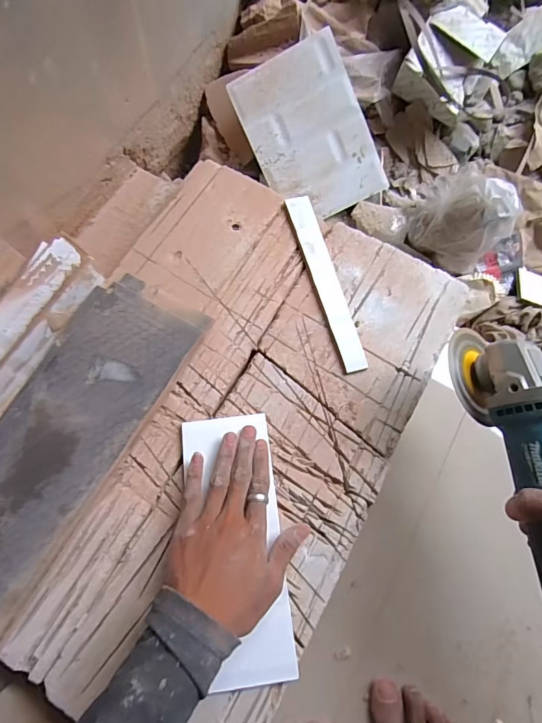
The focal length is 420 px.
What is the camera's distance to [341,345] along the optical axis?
0.496m

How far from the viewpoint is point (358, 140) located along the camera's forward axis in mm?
655

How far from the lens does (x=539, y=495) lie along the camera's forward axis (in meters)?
0.327

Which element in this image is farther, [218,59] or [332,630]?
[218,59]

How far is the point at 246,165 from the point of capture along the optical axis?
0.712 metres

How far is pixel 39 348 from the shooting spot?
0.478m

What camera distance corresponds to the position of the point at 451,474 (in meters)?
0.530

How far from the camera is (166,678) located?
0.983ft

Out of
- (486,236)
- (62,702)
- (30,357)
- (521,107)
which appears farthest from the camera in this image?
(521,107)

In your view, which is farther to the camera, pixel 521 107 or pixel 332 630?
pixel 521 107

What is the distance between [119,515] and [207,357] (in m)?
0.191

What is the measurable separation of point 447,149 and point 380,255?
29.5cm

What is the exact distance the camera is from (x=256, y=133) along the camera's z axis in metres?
0.663

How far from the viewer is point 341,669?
1.515ft

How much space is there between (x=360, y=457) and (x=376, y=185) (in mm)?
442

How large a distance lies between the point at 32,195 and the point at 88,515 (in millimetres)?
383

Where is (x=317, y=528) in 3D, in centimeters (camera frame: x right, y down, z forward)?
(4.8, 17.4, 44.1)

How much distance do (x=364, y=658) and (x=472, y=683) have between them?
118 mm

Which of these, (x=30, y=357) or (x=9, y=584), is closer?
(x=9, y=584)

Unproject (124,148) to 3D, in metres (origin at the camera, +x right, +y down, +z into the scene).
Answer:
(-0.213, -0.308, 0.613)

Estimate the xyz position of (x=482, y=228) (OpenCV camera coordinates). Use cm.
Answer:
(29.7, -18.7, 59.4)

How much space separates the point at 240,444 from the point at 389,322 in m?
0.234

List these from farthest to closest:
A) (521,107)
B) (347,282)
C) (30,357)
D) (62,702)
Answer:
(521,107) > (347,282) > (30,357) > (62,702)
